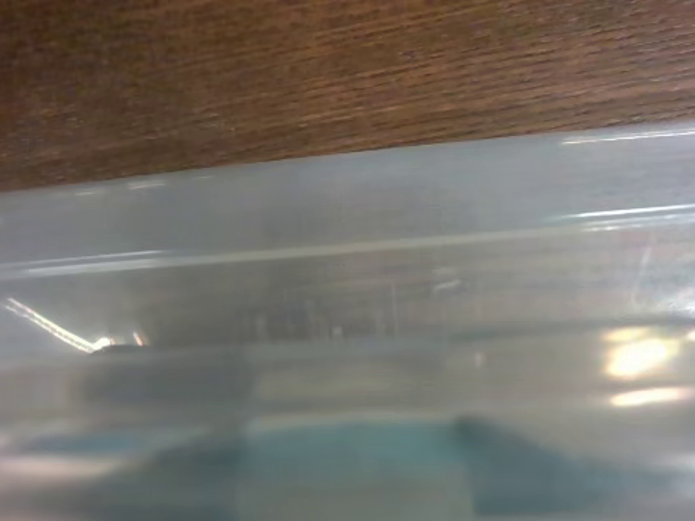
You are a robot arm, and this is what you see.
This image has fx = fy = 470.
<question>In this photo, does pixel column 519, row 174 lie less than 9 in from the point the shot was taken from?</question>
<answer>yes</answer>
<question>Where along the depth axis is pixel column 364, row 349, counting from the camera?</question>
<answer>approx. 147 mm</answer>
